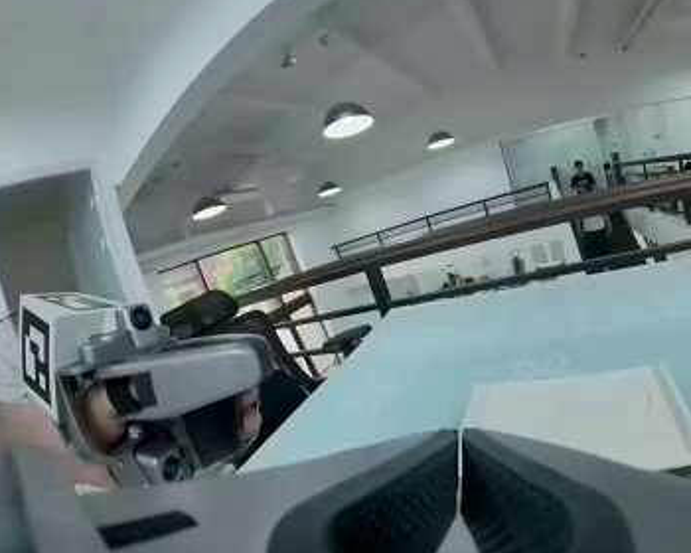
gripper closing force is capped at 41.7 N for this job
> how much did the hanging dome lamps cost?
can't tell from a photo
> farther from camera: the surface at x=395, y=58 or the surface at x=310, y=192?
Of the surface at x=395, y=58 and the surface at x=310, y=192, the camera is farther from the surface at x=310, y=192.
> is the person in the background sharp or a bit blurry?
a bit blurry
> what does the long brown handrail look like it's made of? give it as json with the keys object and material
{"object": "handrail", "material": "wood"}
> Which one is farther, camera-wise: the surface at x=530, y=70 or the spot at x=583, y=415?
Out of the surface at x=530, y=70 and the spot at x=583, y=415, the one further from the camera is the surface at x=530, y=70.
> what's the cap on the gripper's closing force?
41.7 N
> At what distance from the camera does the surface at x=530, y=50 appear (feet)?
From where the picture was taken, the surface at x=530, y=50 is about 13.4 ft away.
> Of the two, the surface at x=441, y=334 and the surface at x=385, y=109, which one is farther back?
Of the surface at x=441, y=334 and the surface at x=385, y=109, the one with the larger depth is the surface at x=385, y=109.
